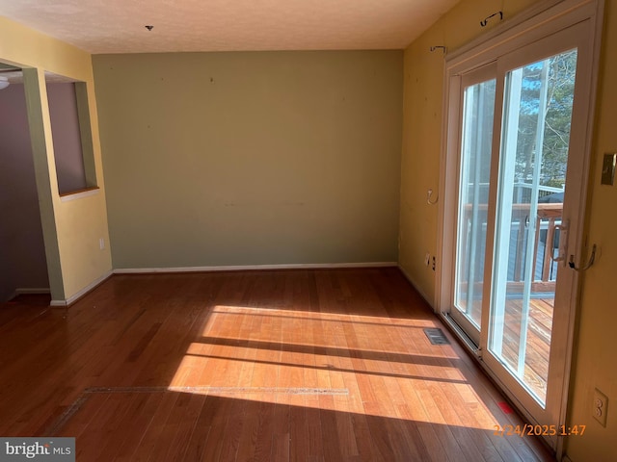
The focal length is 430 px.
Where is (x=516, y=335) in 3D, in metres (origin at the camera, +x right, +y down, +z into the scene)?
(1.18, 0.60, 2.46)

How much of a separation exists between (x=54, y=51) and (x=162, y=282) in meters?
2.41

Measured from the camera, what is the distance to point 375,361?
291 centimetres

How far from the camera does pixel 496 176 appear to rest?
2.56m

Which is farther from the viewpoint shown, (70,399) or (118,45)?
(118,45)

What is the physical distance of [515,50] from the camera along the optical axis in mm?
2311

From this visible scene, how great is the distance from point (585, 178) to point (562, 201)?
0.75 ft

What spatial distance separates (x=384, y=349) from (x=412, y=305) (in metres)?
0.94

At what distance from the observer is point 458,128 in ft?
10.8

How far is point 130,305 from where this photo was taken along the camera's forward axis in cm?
401

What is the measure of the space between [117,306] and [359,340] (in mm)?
2278

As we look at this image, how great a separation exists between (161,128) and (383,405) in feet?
12.2

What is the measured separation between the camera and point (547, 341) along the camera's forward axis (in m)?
2.16

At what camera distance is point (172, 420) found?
2307 millimetres

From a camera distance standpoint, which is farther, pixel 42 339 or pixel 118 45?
pixel 118 45

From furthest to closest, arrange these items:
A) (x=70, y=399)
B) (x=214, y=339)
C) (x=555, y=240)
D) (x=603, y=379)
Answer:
(x=214, y=339) → (x=70, y=399) → (x=555, y=240) → (x=603, y=379)

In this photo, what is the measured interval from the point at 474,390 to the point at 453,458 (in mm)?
636

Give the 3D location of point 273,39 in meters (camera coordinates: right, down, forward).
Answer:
(-0.33, -1.82, 4.12)

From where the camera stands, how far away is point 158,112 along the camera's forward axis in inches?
184

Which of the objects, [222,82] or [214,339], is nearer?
[214,339]

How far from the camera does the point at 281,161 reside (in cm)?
482

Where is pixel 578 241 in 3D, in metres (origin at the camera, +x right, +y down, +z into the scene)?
(1.11, 0.04, 1.78)

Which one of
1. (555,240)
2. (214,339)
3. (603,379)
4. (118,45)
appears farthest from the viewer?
(118,45)
